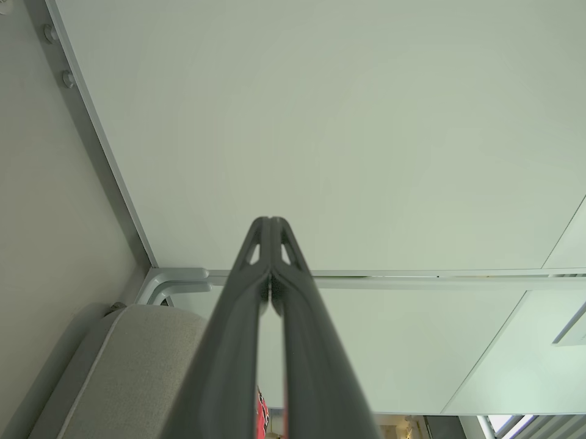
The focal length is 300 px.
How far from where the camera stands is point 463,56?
54.3cm

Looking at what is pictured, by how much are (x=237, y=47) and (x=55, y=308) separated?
2.149 feet

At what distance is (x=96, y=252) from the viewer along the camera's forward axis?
0.72 m

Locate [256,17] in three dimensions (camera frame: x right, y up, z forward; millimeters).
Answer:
(-62, 356, 502)

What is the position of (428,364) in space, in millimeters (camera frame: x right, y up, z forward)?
(538, -578, 1254)

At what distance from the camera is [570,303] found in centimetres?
101.5

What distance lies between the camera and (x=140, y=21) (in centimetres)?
49.8

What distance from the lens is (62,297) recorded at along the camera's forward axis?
23.74 inches

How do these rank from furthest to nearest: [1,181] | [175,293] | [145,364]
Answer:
1. [175,293]
2. [145,364]
3. [1,181]

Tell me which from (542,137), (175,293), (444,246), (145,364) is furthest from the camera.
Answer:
(175,293)

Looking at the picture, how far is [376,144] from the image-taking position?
65.2cm

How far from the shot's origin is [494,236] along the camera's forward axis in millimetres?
815

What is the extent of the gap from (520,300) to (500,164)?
22.13 inches

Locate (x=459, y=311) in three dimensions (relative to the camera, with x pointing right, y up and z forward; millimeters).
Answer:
(542, -299, 1033)

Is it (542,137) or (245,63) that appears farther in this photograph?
(542,137)

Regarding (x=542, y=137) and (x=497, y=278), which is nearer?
(x=542, y=137)

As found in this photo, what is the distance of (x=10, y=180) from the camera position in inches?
18.75

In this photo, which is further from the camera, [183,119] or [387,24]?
[183,119]

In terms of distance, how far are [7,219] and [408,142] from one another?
2.593 ft

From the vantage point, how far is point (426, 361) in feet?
4.08

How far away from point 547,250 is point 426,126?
1.778 ft

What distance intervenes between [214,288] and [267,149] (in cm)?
52.5

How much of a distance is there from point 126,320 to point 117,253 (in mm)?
248
